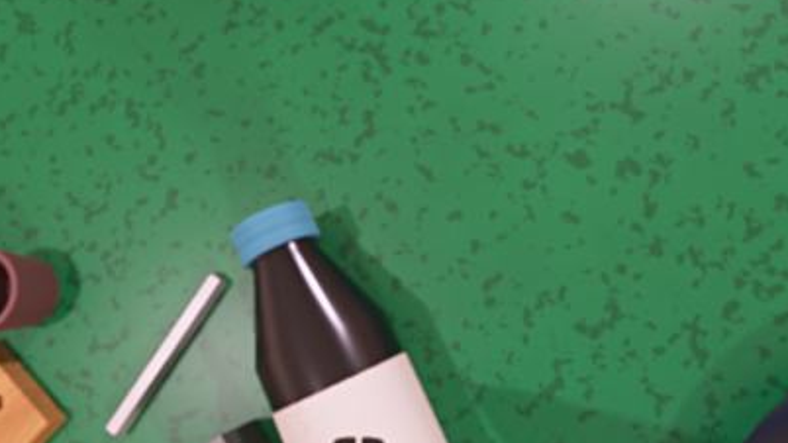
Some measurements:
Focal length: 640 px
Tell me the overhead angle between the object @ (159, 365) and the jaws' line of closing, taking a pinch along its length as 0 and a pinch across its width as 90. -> about 56 deg
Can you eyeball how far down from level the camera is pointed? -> about 80 deg
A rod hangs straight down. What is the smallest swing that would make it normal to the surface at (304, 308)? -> about 23 deg
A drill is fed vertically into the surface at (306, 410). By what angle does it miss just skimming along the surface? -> about 70 deg
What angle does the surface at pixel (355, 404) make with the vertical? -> about 74 deg
